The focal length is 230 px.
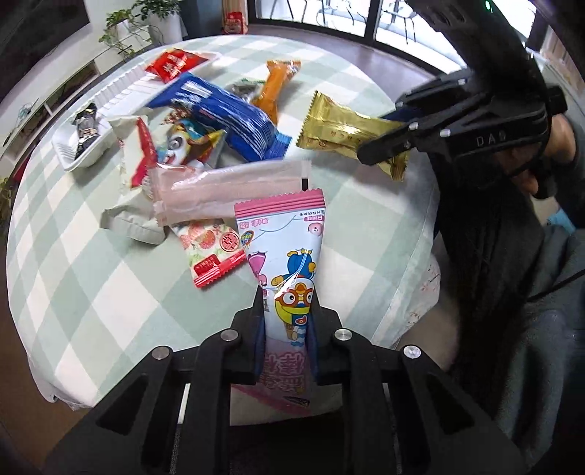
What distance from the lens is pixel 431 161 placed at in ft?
0.643

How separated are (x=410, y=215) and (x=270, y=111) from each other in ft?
0.535

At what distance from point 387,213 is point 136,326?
212 millimetres

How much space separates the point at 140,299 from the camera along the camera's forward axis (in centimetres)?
13.9

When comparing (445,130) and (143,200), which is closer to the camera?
(445,130)

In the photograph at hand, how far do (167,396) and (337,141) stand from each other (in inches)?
6.96

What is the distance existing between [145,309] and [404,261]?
19.4 cm

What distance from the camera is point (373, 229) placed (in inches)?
6.33

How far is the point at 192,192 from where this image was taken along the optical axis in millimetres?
131

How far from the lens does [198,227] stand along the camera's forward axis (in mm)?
147

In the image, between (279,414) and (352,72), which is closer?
(279,414)

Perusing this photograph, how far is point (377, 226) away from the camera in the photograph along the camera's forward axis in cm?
16.2

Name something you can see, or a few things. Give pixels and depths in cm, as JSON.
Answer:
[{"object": "pink cartoon pouch", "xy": [289, 263], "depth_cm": 10.1}]

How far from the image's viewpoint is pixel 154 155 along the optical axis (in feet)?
0.557

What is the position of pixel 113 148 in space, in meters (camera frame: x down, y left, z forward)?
(-0.106, 0.213, 0.206)

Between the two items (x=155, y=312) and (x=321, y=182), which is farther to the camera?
(x=321, y=182)

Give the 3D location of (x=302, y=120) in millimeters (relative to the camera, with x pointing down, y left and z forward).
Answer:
(-120, -19, 217)

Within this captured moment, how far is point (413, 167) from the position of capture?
192mm
